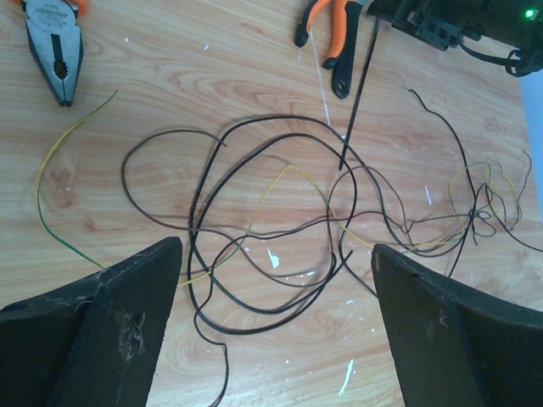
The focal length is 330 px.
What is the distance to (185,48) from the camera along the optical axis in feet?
0.882

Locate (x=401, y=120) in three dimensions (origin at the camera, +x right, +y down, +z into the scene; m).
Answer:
(0.160, -0.110, 0.422)

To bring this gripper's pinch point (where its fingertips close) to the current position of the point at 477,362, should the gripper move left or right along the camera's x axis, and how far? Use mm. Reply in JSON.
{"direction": "right", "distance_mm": 43}

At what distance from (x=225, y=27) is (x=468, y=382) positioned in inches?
12.21

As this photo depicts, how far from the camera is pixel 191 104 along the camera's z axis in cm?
26.5

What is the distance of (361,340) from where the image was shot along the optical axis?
1.087ft

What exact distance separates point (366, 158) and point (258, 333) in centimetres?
22.2

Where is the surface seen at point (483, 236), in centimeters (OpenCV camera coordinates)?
(31.2, 4.6, 49.7)

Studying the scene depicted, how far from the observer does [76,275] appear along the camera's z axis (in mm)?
206

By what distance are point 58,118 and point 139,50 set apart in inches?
3.14

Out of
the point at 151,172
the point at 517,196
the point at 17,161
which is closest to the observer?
the point at 17,161

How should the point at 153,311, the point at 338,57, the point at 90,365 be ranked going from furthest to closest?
the point at 338,57 → the point at 153,311 → the point at 90,365

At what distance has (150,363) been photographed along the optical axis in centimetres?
11.6

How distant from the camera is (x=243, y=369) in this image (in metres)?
0.259

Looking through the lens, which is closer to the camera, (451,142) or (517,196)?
(451,142)

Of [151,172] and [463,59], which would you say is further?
[463,59]

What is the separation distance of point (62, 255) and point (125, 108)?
0.359ft

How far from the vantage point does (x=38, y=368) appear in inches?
2.45

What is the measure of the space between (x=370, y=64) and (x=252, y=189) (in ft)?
0.783

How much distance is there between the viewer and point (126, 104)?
0.778ft

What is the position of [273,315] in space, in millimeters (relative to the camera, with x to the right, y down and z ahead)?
(-3, 92, 280)

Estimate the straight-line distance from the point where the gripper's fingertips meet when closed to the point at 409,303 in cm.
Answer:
6.3

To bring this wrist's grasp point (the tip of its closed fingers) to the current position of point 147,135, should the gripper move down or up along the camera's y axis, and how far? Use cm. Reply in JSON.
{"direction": "up", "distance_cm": 7.1}

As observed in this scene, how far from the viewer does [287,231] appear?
0.982ft

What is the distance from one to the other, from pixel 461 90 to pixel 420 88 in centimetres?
11.9

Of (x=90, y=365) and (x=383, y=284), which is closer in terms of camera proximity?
(x=90, y=365)

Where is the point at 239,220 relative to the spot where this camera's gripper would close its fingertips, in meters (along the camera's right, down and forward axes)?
(-0.030, -0.007, 0.126)
